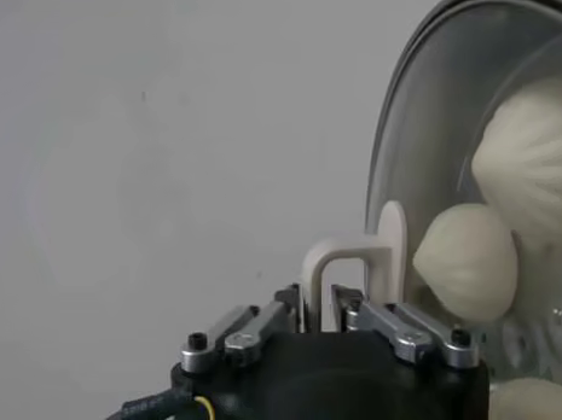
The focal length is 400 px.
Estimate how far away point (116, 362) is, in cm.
51.4
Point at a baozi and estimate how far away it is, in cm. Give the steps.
Pixel: (463, 260)
Edge pixels: (434, 220), (510, 305)
Size in the image = √((510 − 434)² + (305 − 220)²) = 114 px
Real size ≈ 6.7 cm
Depth = focal length × real size / size in the image = 400 × 6.7 / 114 = 23.5 cm
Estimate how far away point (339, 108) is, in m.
0.483
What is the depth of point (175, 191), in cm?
49.1
